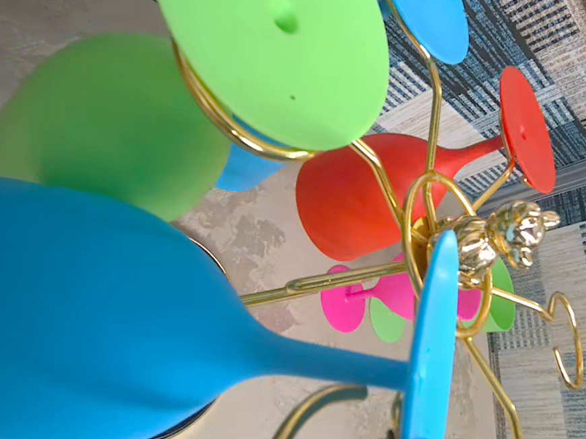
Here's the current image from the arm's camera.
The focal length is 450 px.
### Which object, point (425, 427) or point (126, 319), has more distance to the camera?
point (126, 319)

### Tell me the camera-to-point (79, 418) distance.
135 millimetres

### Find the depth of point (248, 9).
120 millimetres

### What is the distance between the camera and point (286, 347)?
129 millimetres

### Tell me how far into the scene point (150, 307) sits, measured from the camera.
136 millimetres

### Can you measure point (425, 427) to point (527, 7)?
535 millimetres

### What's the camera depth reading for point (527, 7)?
477 millimetres

